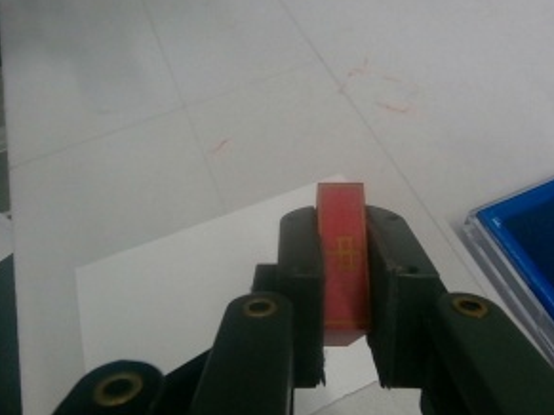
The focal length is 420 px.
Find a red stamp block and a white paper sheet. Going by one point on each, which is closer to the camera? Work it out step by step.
Red stamp block: pixel (343, 263), depth ≈ 9.1 cm
White paper sheet: pixel (176, 276), depth ≈ 19.7 cm
Depths: 9.1 < 19.7
Answer: red stamp block
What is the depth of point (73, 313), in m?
0.191
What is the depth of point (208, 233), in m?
0.207
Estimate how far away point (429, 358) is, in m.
0.074
